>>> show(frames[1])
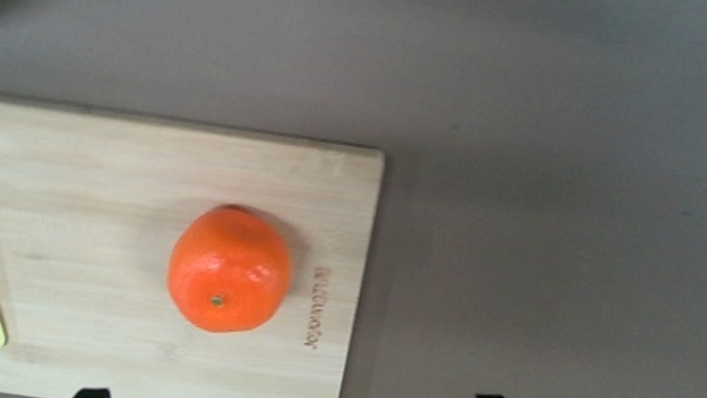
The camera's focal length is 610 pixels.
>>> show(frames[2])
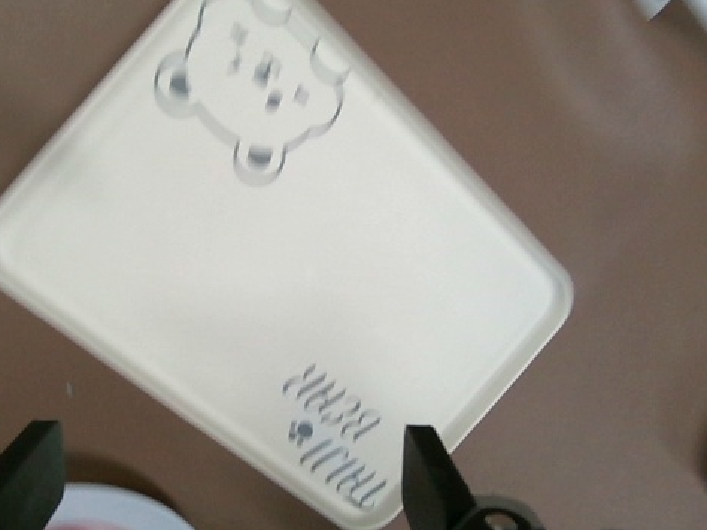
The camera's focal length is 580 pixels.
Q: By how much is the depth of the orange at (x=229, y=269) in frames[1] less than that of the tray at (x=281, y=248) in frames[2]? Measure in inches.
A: 2.3 inches
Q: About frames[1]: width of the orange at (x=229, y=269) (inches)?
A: 2.9 inches
